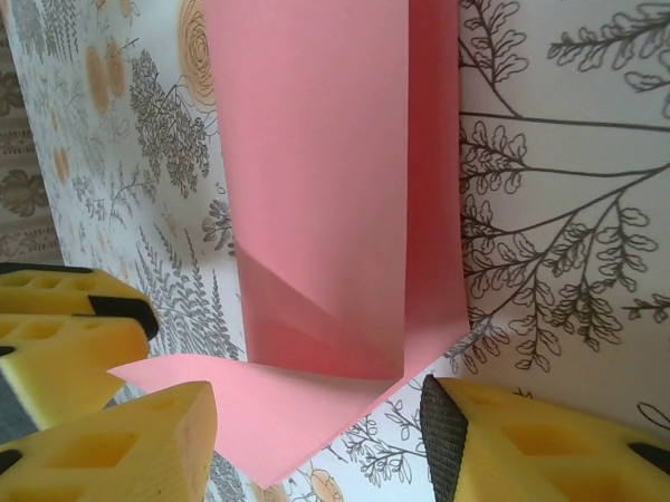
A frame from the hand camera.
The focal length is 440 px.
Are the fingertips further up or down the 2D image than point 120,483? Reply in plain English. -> The fingertips are further up in the 2D image.
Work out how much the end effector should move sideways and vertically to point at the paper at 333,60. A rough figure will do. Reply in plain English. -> To aim the arm at the paper at 333,60, jog it 3 mm to the right and 66 mm up.
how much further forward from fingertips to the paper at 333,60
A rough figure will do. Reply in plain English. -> The gripper's remaining advance to be level with the paper at 333,60 is 25 mm.
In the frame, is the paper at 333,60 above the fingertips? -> Yes.
